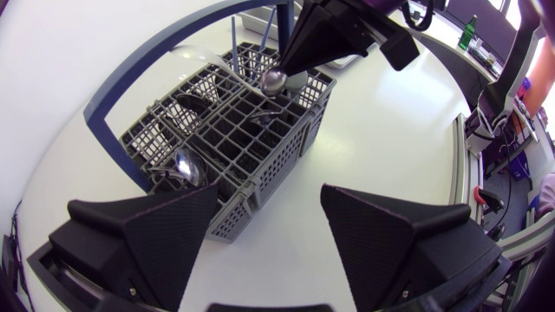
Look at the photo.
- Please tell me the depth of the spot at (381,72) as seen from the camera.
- From the viewpoint of this photo, the spot at (381,72) is 41.8 centimeters away.
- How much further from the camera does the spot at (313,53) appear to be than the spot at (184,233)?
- In this image, the spot at (313,53) is behind the spot at (184,233) by roughly 7.8 centimeters.
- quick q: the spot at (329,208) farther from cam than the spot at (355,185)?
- no
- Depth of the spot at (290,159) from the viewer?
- From the viewpoint of this photo, the spot at (290,159) is 23.7 centimeters away.
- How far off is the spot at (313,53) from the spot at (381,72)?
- A straight line from the spot at (381,72) to the spot at (313,53) would be 38.4 centimeters long.
